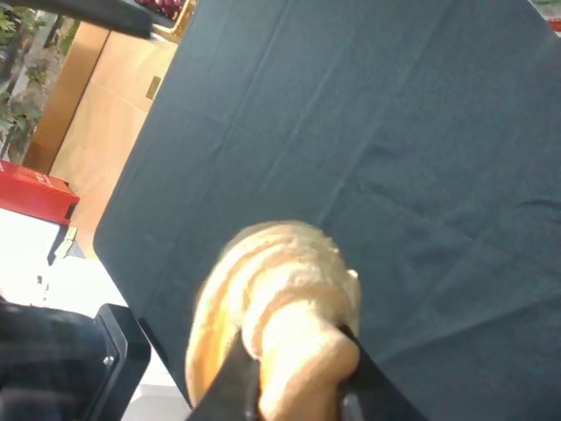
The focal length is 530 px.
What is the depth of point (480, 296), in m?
0.287
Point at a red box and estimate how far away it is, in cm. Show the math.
Location: (31, 197)
Edges: (28, 215), (42, 172)
Apparent span = √((42 - 28)² + (215 - 172)²) = 45 px
Physical span ≈ 26.6 cm
Depth = focal length × physical span / apparent span = 530 × 26.6 / 45 = 313.3 cm
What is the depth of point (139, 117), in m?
2.702
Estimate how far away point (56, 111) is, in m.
3.396
